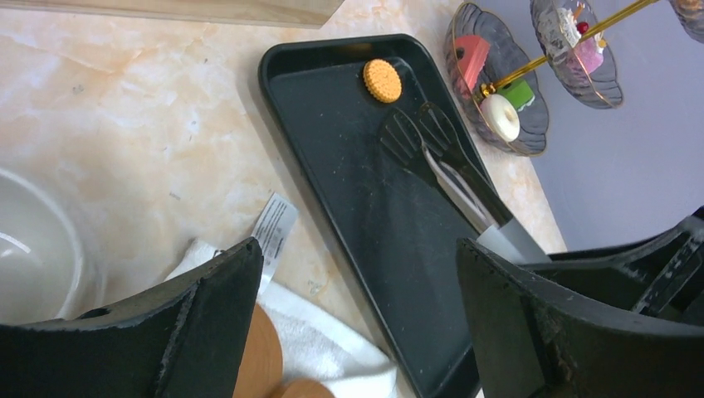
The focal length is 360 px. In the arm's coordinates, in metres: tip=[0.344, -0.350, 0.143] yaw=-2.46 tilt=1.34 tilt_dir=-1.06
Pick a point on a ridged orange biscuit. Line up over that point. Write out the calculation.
Ridged orange biscuit: pixel (382, 80)
Spot straight below the gripper: (248, 288)
Offset right in the picture ≈ 0.108 m
Offset up in the picture ≈ 0.221 m
Picture right, in the arm's axes = (cos(yaw), sin(yaw)) = (cos(-2.46), sin(-2.46)) = (-0.777, -0.630)
Picture up, in the arm's axes = (-sin(yaw), cos(yaw)) = (0.630, -0.777)
Move = offset right * picture right + offset up * picture up = 0.108 * (-0.777, -0.630) + 0.221 * (0.630, -0.777) = (0.055, -0.240) m
Target = tip + move = (0.344, -0.350) + (0.055, -0.240) = (0.399, -0.590) m
Distance to move = sqrt(0.055^2 + (-0.240)^2) = 0.246 m
Already lined up (within 0.02 m)? 0.246 >= 0.02, so no
